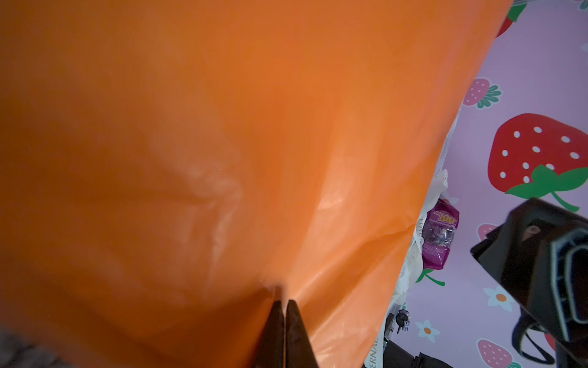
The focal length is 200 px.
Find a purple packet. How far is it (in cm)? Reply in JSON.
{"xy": [439, 226], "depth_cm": 49.7}
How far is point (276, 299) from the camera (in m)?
0.096
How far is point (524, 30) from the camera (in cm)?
47.4
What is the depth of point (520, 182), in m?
0.492
